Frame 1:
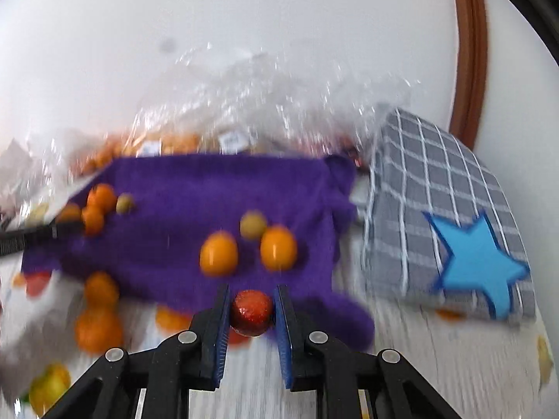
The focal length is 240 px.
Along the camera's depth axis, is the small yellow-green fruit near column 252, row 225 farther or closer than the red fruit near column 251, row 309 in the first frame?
farther
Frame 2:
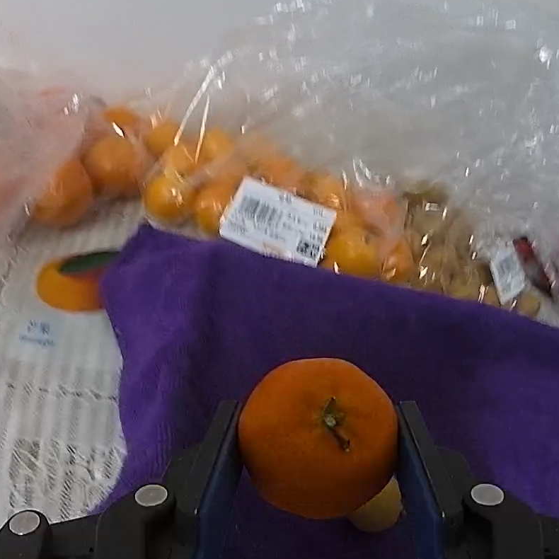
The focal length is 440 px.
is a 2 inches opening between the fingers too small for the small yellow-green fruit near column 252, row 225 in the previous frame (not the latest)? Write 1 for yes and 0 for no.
0
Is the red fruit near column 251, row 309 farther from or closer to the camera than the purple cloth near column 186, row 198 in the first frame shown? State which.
closer
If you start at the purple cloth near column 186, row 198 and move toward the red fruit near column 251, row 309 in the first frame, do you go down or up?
down
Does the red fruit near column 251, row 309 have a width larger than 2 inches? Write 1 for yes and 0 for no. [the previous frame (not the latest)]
0
